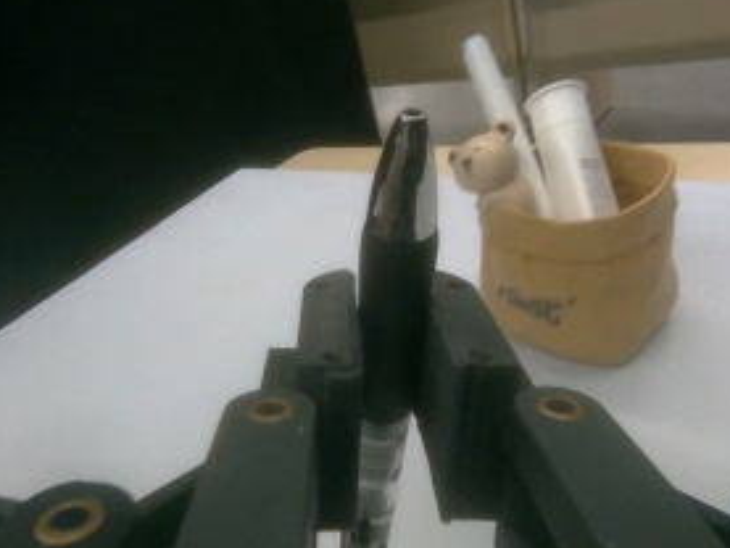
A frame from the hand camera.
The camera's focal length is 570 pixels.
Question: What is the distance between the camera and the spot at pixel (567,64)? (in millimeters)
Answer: 1586 mm from the camera.

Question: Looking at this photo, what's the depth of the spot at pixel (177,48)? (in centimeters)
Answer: Maybe 101.6 cm.

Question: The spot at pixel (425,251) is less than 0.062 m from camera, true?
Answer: No

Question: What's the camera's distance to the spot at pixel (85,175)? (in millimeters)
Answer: About 895 mm from the camera.

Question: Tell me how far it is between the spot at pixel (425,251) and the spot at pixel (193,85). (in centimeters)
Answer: It's about 107.7 cm.

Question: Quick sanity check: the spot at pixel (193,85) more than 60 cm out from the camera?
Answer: Yes

